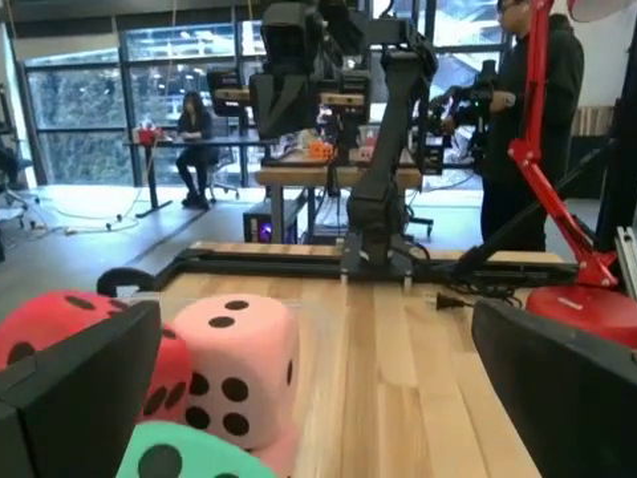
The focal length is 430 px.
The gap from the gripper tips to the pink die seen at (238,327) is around 0.172 meters.
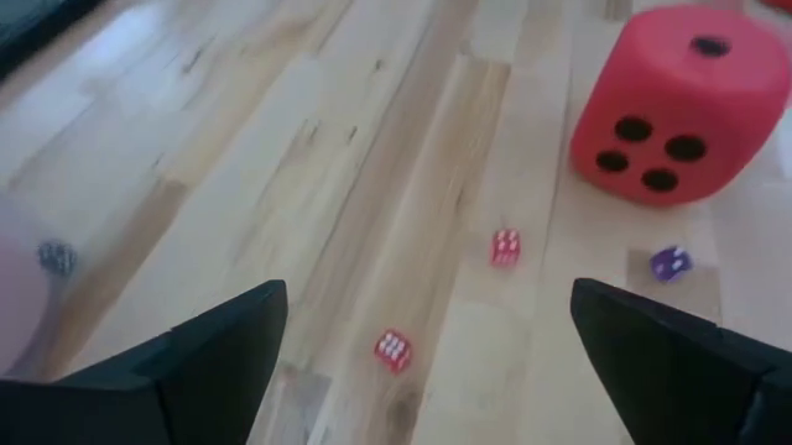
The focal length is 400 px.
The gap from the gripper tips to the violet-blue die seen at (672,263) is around 0.166 meters.
